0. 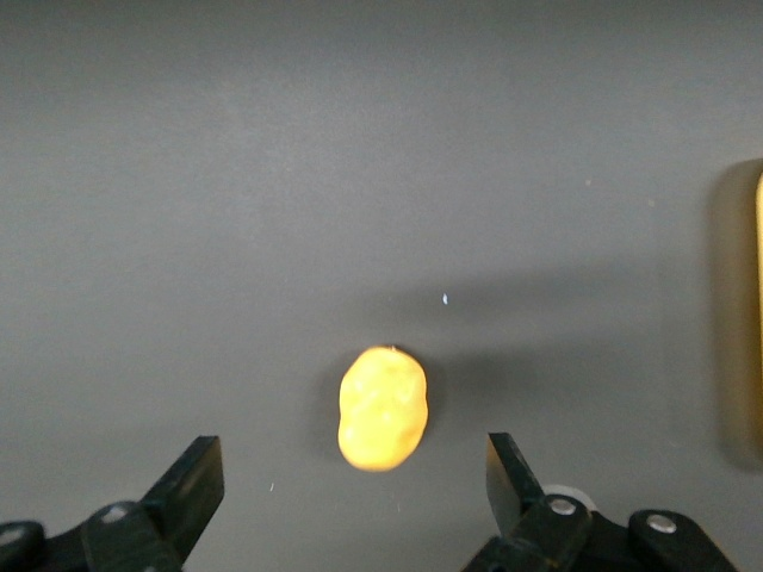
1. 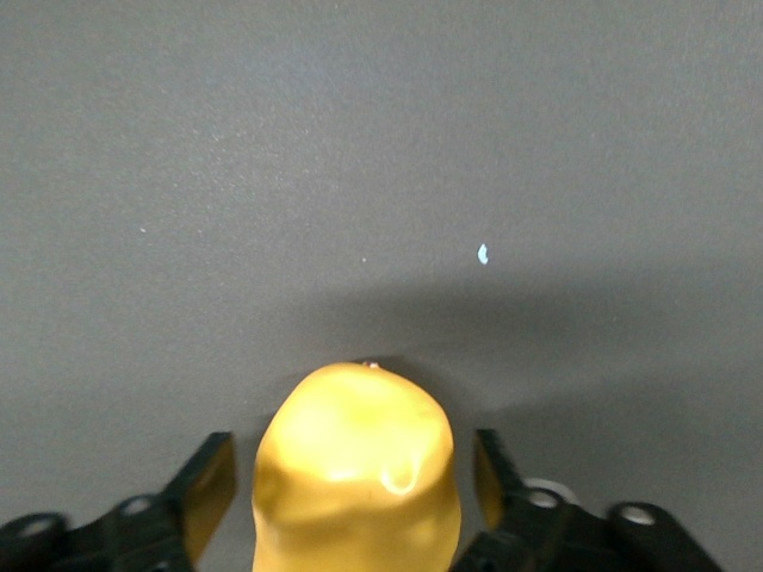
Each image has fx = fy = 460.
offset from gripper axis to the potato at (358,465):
0.3 cm to the right, then 1.7 cm up
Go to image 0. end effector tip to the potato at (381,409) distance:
17.1 cm
